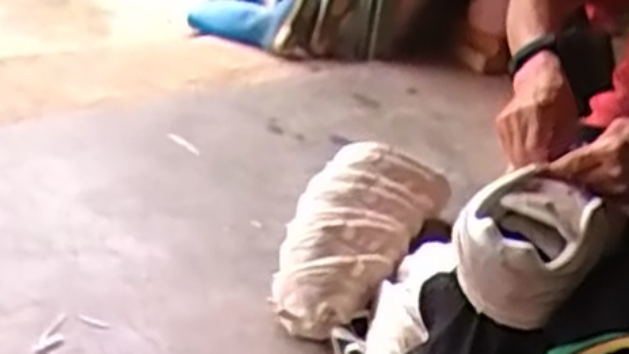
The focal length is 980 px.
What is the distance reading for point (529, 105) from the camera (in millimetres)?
933

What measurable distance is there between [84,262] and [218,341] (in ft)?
0.735

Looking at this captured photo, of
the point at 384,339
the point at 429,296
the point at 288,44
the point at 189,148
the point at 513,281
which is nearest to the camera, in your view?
the point at 513,281

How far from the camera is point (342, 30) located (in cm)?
189.1

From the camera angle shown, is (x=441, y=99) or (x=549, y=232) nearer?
(x=549, y=232)

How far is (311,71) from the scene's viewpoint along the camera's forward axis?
1.911 metres

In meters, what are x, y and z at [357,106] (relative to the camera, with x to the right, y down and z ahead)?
(0.082, -0.134, 1.881)

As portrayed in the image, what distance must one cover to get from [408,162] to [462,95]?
522 millimetres

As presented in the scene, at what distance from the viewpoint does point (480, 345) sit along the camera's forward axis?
36.55 inches

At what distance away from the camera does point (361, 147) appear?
1.551m

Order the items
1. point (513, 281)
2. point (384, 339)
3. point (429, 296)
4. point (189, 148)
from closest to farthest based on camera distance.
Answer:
point (513, 281) → point (429, 296) → point (384, 339) → point (189, 148)

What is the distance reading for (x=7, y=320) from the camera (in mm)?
1320

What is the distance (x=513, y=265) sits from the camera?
84.1cm

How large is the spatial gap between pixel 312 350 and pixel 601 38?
97.4 cm

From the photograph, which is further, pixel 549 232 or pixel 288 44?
pixel 288 44

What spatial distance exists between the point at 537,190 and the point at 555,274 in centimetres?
7.7

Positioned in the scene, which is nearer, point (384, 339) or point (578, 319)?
point (578, 319)

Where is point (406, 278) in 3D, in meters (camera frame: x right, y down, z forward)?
(0.134, 0.149, 1.435)

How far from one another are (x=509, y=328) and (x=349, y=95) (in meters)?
1.022

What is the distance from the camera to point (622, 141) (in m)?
0.886

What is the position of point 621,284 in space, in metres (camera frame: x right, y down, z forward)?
(0.272, 0.095, 0.863)

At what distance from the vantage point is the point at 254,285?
1.484 meters

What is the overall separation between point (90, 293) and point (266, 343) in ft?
0.854
